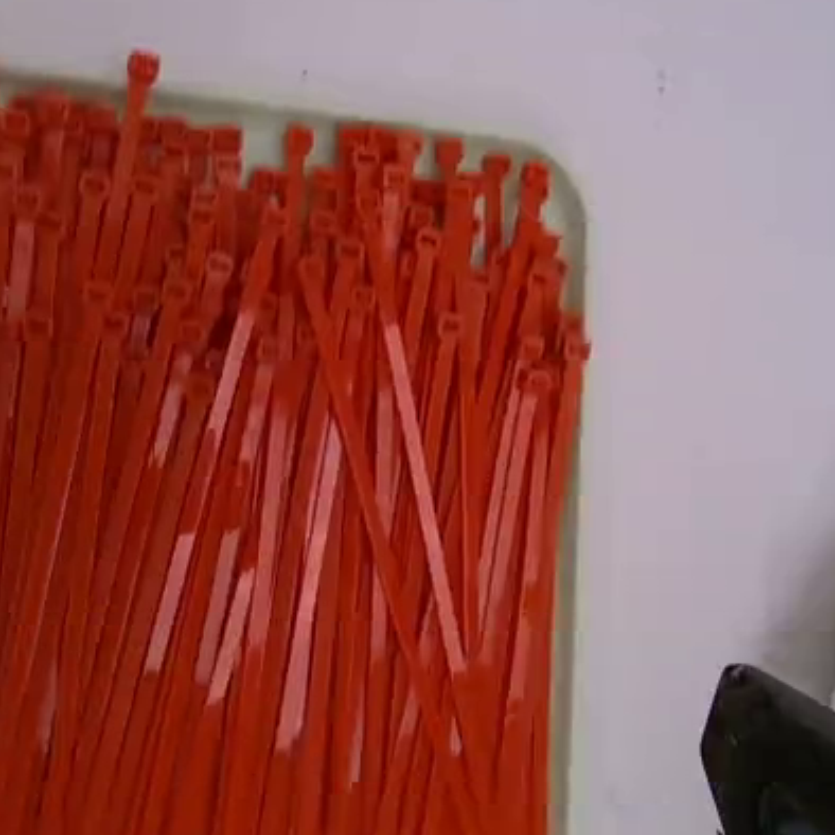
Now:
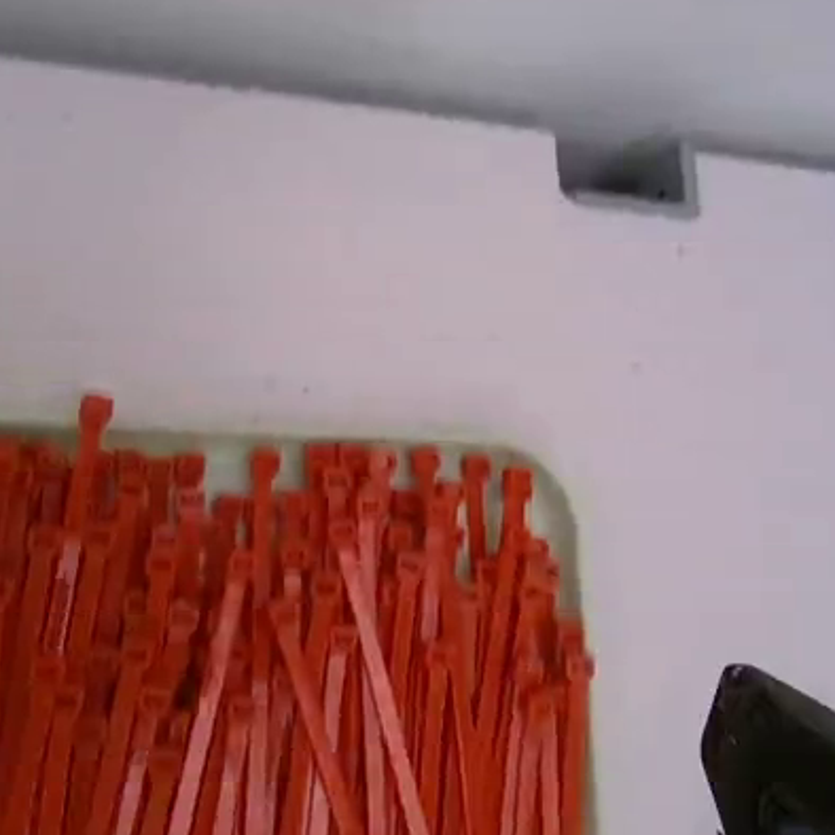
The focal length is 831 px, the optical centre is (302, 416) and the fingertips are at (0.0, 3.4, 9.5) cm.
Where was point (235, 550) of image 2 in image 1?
[268, 210]
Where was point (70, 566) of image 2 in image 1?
[118, 211]
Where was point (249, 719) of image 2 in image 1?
[274, 358]
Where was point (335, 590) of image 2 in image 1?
[358, 254]
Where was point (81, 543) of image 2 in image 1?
[128, 191]
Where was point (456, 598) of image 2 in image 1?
[469, 279]
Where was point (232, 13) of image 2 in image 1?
out of view
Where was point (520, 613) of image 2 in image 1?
[526, 298]
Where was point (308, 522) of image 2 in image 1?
[336, 196]
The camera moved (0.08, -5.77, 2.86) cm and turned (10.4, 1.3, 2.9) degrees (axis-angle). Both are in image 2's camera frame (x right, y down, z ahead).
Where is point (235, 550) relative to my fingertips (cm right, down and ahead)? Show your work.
In image 1: (268, 210)
Lens distortion: small
Corrected for the turn = (268, 210) rotated by (-10.4, -1.3, -2.9) degrees = (244, 367)
Parallax in y = 367 − 550 = -183 px
Pixels from centre = 367 − 416 = -49 px
Depth = (focal length × move down − pixels from centre × move ahead) / parallax = (831 × (-5.77) − (-49) × 2.86) / (-183) = (-4794.87 − (-140.14)) / (-183) = -4654.73 / (-183) = 25.4 cm
Right of the camera = (x − centre x) × depth / focal length = (235 − 302) × 25.4 / 831 = -2.0 cm
Down from the camera = (y − centre y) × depth / focal length = (550 − 416) × 25.4 / 831 = 4.1 cm
Offset = (right, down, depth) − fingertips = (-2.0, 4.1, 25.4) − (0.0, 3.4, 9.5) = (-2.0, 0.7, 15.9) cm
Between the fingers? no
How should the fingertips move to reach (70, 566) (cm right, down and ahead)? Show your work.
In image 1: (118, 211)
Lens distortion: small
Corrected for the turn = (118, 211) rotated by (-10.4, -1.3, -2.9) degrees = (97, 375)
Parallax in y = 375 − 566 = -191 px
Pixels from centre = 375 − 416 = -41 px
Depth = (focal length × move down − pixels from centre × move ahead) / parallax = (831 × (-5.77) − (-41) × 2.86) / (-191) = (-4794.87 − (-117.26)) / (-191) = -4677.61 / (-191) = 24.5 cm
Right of the camera = (x − centre x) × depth / focal length = (70 − 302) × 24.5 / 831 = -6.8 cm
Down from the camera = (y − centre y) × depth / focal length = (566 − 416) × 24.5 / 831 = 4.4 cm
Offset = (right, down, depth) − fingertips = (-6.8, 4.4, 24.5) − (0.0, 3.4, 9.5) = (-6.8, 1.0, 15.0) cm
Between the fingers? no
